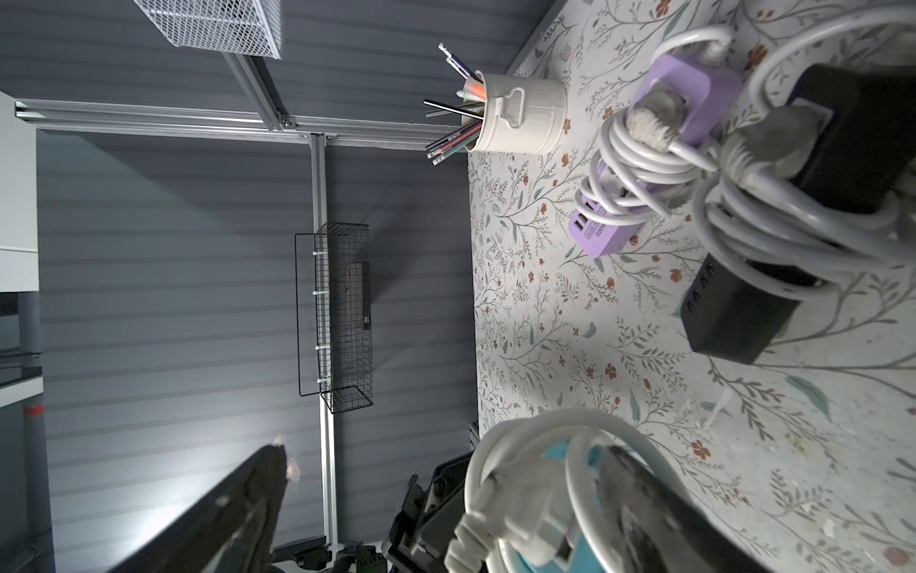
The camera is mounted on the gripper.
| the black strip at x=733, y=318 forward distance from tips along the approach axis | 10.4 centimetres. |
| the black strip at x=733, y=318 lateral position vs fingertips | 17.5 centimetres right. |
